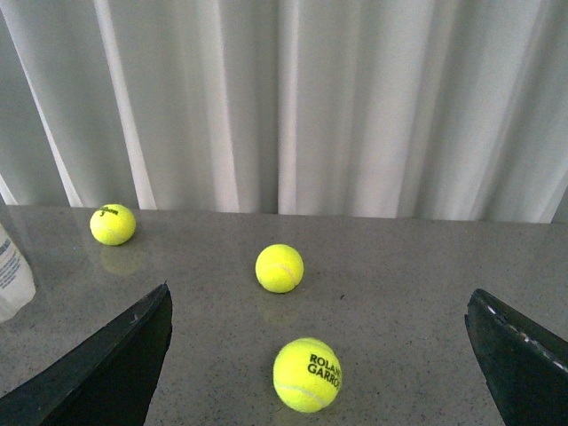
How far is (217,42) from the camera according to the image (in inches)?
21.24

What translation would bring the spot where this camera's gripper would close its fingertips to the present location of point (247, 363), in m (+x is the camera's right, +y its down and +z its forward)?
(-0.051, 0.146, 0.305)

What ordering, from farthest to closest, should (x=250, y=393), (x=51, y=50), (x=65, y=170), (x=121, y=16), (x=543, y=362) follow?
(x=65, y=170), (x=51, y=50), (x=121, y=16), (x=250, y=393), (x=543, y=362)

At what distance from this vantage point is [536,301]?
1.652ft

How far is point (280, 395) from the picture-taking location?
1.127 feet

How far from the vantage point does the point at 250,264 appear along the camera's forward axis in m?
0.571

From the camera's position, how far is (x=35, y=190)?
2.397 feet

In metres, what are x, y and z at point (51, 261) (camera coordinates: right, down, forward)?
(-0.382, 0.072, 0.573)

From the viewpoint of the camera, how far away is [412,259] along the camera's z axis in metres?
0.587

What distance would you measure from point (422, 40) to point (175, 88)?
1.347ft

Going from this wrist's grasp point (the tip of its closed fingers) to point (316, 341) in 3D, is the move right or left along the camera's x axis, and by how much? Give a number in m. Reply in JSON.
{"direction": "right", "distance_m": 0.025}

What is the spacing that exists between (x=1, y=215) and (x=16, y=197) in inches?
1.73

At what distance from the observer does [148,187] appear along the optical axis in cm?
68.3

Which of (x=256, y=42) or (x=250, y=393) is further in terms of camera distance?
(x=256, y=42)

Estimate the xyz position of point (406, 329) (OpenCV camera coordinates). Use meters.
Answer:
(0.156, 0.145, 0.453)

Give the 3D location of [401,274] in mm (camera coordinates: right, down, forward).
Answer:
(183, 90, 551)

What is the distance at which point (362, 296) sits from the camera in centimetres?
50.7

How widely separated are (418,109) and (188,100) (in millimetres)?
404

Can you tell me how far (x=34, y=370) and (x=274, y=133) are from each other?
1.631 ft

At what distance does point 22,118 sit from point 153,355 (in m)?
0.743

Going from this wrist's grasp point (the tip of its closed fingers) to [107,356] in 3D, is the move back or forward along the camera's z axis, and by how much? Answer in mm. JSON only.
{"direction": "back", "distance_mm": 30}

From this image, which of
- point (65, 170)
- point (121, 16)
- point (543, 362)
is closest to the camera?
point (543, 362)

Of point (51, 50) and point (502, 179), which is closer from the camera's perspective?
point (51, 50)

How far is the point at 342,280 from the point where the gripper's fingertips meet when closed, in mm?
449

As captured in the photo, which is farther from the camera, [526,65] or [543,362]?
[526,65]

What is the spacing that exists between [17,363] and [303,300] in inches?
13.85

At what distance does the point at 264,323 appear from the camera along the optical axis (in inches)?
18.12
